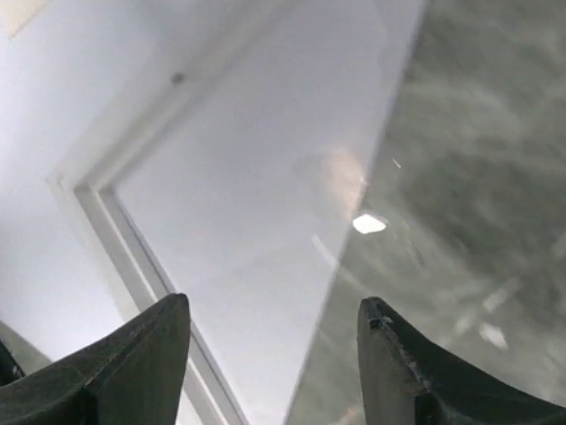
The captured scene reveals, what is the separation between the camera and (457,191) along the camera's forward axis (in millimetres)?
188

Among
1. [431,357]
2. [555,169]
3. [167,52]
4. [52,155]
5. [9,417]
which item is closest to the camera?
[9,417]

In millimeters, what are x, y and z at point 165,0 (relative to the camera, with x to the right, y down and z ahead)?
(-49, -87, 235)

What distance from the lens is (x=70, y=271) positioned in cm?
30.7

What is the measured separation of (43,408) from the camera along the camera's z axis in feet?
0.238

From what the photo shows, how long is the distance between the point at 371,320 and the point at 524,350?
93 mm

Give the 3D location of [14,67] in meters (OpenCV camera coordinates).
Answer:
(-0.141, -0.076, 0.298)

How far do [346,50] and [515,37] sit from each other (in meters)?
0.056

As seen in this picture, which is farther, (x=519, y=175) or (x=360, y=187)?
(x=360, y=187)

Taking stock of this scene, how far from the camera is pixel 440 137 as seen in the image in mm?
187

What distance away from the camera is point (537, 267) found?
0.585 ft

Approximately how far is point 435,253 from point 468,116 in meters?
0.048

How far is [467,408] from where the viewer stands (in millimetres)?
71

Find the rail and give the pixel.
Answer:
(157, 283)

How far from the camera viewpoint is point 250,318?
247 mm

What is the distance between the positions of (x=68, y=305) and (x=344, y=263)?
17.7cm

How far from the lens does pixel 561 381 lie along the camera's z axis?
0.592 feet

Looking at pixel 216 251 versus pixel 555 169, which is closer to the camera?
pixel 555 169
